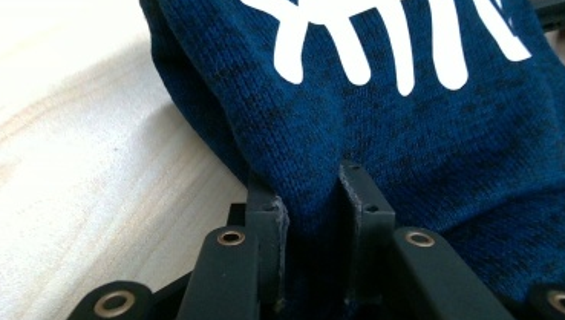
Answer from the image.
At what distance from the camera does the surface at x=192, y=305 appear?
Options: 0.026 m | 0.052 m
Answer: 0.052 m
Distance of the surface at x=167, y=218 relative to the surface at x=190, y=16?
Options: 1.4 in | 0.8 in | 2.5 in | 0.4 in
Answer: 2.5 in
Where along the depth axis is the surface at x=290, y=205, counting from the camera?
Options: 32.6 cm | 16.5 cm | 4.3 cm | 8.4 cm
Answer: 8.4 cm
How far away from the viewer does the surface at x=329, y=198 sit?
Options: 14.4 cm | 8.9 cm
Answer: 8.9 cm
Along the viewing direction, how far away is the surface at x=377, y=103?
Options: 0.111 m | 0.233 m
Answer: 0.111 m
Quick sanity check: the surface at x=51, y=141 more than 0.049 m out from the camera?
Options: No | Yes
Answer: Yes
